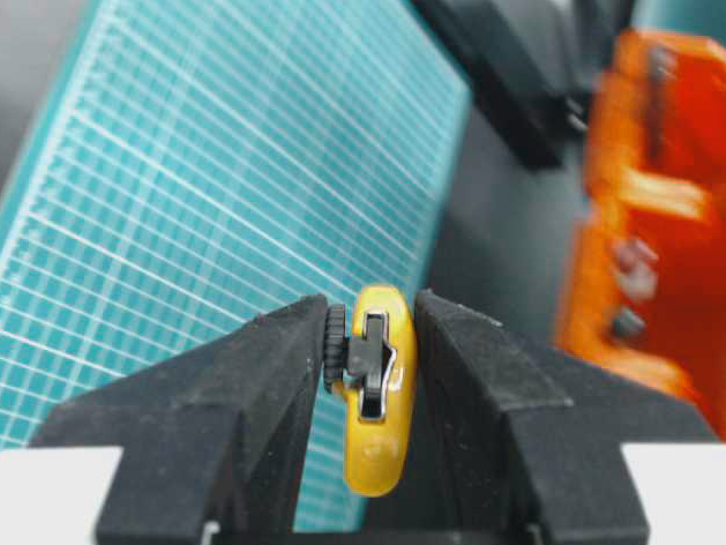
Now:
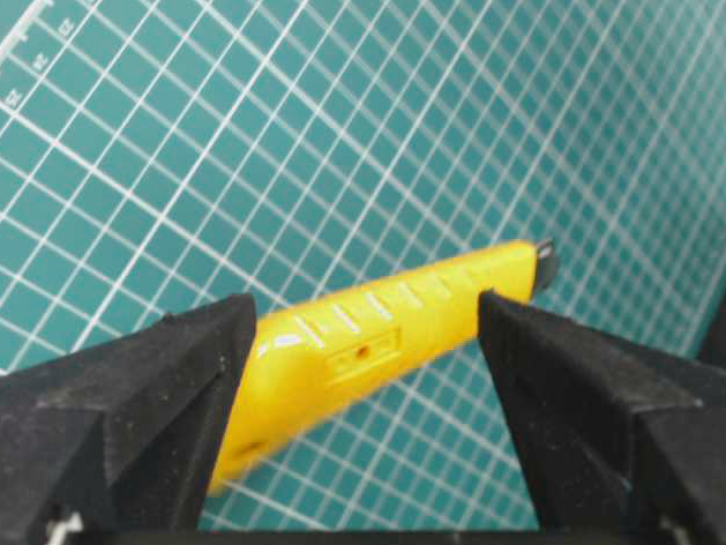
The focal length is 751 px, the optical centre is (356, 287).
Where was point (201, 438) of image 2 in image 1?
on the gripper
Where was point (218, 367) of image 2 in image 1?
on the gripper
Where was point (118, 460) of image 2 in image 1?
on the gripper
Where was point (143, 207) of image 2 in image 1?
[104, 252]
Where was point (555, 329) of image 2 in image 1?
on the gripper
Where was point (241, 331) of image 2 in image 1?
on the gripper
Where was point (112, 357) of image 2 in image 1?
on the gripper
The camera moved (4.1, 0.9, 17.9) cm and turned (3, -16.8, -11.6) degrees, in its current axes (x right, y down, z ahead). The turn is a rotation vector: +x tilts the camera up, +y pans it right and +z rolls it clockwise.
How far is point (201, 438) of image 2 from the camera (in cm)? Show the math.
Same point in image 1: it moves with the camera, so can't triangulate
Depth by eye ≈ 12.3 cm
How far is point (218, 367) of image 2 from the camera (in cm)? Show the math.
Same point in image 1: it moves with the camera, so can't triangulate
Depth by eye ≈ 12.2 cm
